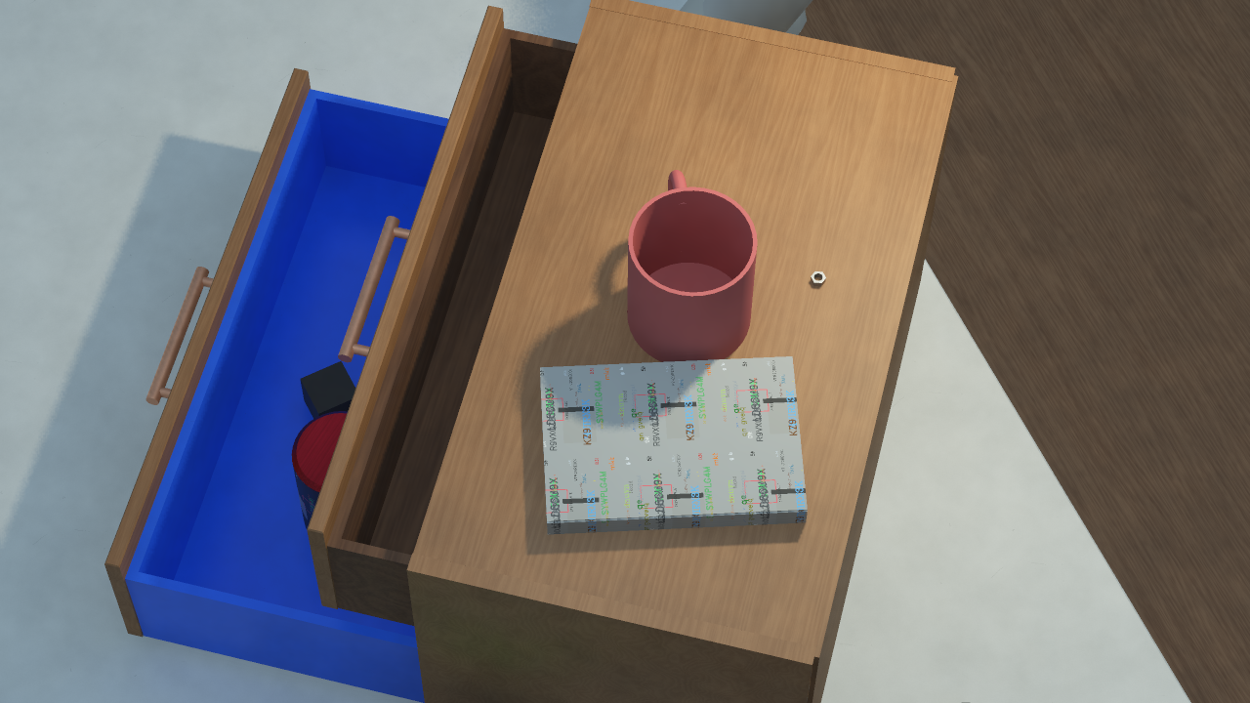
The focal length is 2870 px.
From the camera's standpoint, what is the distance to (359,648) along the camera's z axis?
216.5cm

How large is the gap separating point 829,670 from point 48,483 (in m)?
0.651

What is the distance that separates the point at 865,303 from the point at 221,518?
57.2 cm

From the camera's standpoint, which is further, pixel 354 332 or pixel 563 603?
pixel 354 332

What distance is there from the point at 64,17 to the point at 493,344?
0.718m

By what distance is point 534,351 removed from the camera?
205.5cm

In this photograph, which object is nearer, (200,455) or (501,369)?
(501,369)

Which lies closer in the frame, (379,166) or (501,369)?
(501,369)

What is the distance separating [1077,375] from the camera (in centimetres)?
325.0

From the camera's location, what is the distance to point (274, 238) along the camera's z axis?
7.719 ft

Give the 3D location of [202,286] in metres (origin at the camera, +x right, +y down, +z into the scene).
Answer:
(-0.344, -0.053, 2.337)

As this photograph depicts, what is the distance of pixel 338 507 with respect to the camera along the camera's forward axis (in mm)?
2029

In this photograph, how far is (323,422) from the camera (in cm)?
222.1

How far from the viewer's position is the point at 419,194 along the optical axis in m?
2.458

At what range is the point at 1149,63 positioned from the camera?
3.469 meters

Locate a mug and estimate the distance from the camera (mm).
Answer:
(690, 260), 2086 mm

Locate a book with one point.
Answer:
[672, 445]

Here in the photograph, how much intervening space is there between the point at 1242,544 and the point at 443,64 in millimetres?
1130

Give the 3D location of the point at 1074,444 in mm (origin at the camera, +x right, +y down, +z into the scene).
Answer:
(503, 104, 3206)
